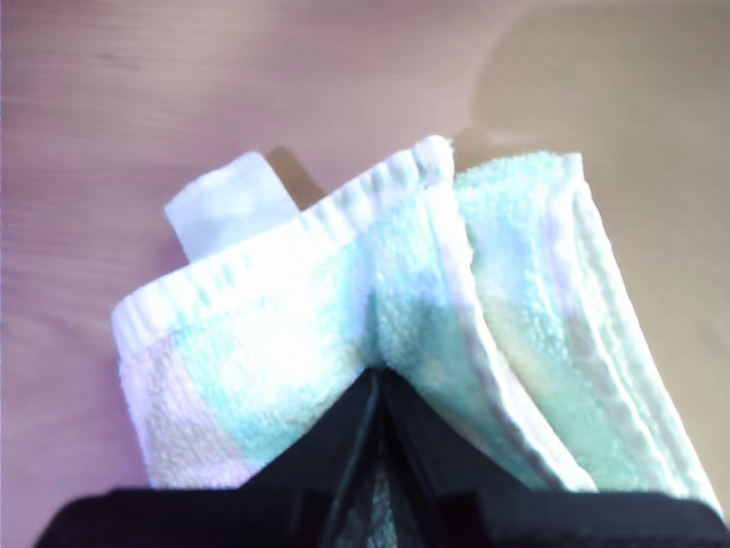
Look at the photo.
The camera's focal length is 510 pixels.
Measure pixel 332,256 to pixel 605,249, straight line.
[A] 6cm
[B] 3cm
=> [A]
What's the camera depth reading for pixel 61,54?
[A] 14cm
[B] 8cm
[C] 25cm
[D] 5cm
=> [A]
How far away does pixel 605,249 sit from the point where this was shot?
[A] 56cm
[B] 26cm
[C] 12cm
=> [C]
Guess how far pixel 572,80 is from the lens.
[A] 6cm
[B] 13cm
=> [B]
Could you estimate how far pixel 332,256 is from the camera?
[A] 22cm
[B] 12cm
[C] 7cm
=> [B]
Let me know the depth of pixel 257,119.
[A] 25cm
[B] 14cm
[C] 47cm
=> [B]
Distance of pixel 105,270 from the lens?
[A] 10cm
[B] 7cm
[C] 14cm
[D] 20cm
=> [C]
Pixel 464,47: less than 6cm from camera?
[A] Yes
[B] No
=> [B]
